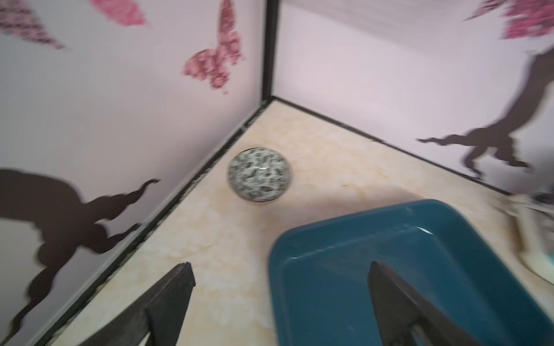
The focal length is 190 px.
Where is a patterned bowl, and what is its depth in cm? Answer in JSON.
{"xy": [258, 169], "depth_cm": 39.5}
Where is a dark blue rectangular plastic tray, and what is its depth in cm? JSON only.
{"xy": [416, 236], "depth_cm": 36.0}
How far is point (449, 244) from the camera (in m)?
0.347
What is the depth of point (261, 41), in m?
0.495
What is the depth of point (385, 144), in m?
0.577
